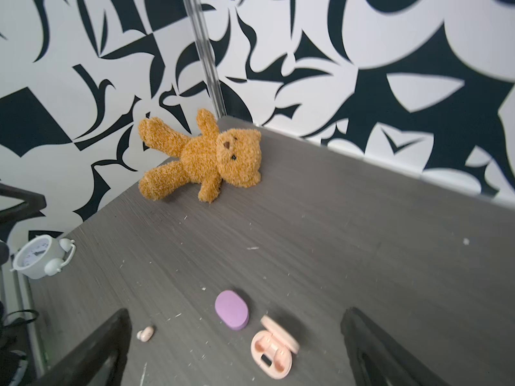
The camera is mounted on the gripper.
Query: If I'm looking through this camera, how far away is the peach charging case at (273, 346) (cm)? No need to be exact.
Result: 31 centimetres.
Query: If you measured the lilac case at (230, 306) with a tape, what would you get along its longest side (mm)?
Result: 61 millimetres.
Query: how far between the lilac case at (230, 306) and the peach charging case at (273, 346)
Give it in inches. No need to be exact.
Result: 3 inches.
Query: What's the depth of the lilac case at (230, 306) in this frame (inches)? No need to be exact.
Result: 14 inches.
